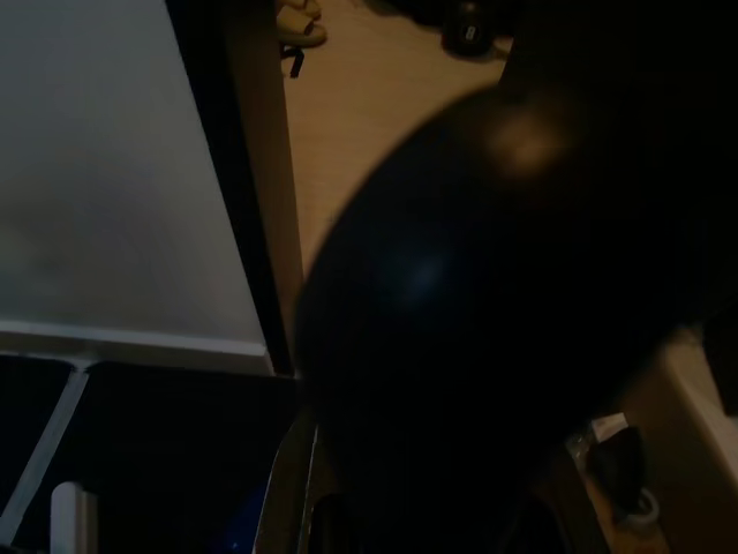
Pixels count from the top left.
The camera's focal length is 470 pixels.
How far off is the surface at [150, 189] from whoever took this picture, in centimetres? 48.2 centimetres
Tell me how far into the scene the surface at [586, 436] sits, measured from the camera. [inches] 30.9 inches
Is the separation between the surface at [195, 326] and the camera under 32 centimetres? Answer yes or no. no
